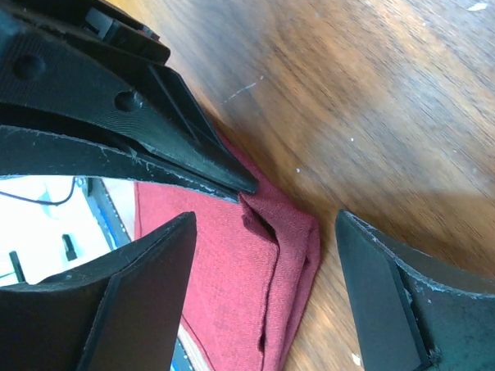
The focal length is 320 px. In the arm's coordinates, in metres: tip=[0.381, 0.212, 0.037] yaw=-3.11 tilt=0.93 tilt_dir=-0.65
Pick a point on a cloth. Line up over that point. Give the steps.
Cloth: pixel (257, 252)
Going straight down, the gripper lands at: (300, 203)
Error right in the image: about -0.035 m
Error up in the image: about -0.046 m
Image right, in the arm's axes = (cos(yaw), sin(yaw)) = (cos(-3.11), sin(-3.11)) = (-1.000, -0.032)
Image up, in the arm's axes = (-sin(yaw), cos(yaw)) = (0.032, -1.000)
Move = error right * image right + error up * image up = -0.035 * (-1.000, -0.032) + (-0.046) * (0.032, -1.000) = (0.034, 0.047) m
Target = tip + move = (0.381, 0.212) + (0.034, 0.047) = (0.415, 0.259) m
Length of the move = sqrt(0.034^2 + 0.047^2) = 0.058 m
Lined up to begin with (within 0.02 m)? 0.058 >= 0.02, so no
